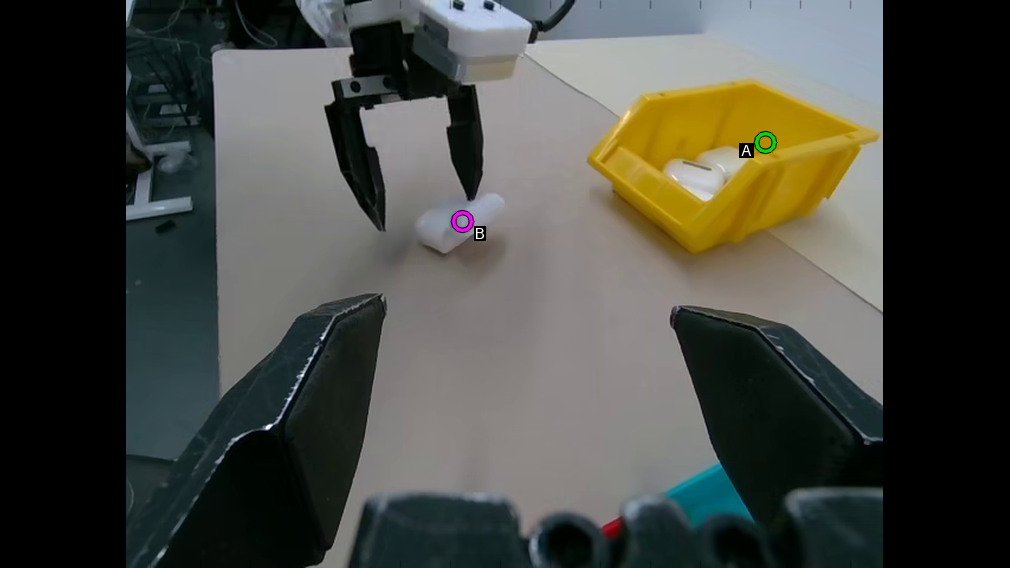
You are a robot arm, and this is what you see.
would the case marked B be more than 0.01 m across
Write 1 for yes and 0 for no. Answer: 1
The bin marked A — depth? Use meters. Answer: 0.393 m
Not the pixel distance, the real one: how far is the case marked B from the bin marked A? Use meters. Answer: 0.283 m
